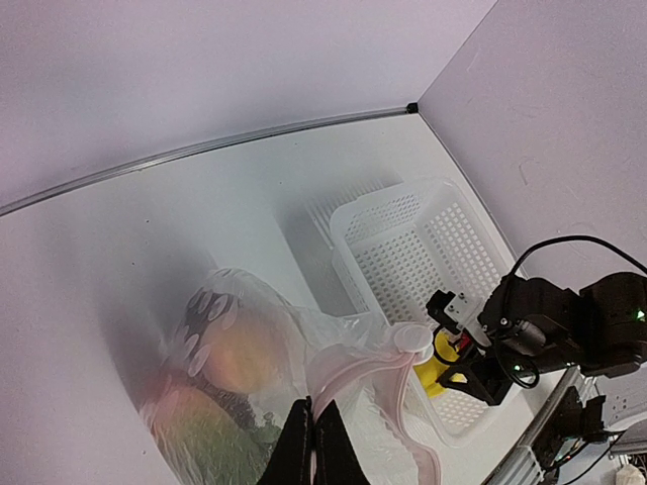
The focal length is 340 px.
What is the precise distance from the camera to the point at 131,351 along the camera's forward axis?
36.4cm

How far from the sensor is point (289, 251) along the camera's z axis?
498 millimetres

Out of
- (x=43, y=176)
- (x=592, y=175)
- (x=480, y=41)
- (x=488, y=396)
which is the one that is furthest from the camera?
(x=480, y=41)

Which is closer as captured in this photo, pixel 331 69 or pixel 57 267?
pixel 57 267

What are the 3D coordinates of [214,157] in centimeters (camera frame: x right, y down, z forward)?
(-15.8, -12.7, 52.5)

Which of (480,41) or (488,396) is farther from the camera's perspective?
(480,41)

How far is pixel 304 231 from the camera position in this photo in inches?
20.49

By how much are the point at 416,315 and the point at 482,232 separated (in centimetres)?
17.3

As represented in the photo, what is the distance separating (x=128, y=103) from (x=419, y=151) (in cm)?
56.9

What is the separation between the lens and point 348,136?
64.8 centimetres

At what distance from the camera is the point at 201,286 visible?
1.391 ft

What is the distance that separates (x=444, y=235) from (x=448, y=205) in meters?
0.055

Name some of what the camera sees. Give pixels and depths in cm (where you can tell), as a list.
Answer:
- pinkish zipper (349,366)
- basket (404,243): 57.2 cm
- bag (233,364)

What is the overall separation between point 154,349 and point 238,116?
0.382 m

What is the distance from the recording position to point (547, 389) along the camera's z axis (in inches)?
21.85

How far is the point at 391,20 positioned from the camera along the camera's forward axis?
486mm

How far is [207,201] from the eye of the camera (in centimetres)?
48.7

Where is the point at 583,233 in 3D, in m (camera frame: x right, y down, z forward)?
(0.548, -0.005, 0.549)
